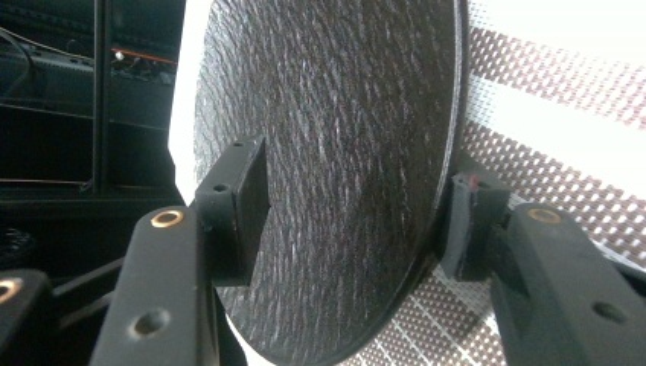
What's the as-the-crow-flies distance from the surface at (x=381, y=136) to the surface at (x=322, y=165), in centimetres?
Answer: Close to 2.7 centimetres.
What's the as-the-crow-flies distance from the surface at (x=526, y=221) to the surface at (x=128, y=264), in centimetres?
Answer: Close to 7.9 centimetres.
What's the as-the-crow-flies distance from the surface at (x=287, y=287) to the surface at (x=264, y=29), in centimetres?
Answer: Close to 12.1 centimetres.
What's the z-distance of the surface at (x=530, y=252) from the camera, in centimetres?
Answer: That's 6.2 centimetres.
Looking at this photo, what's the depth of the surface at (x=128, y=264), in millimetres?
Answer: The surface at (x=128, y=264) sits about 61 millimetres away.
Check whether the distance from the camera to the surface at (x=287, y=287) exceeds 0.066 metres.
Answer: Yes
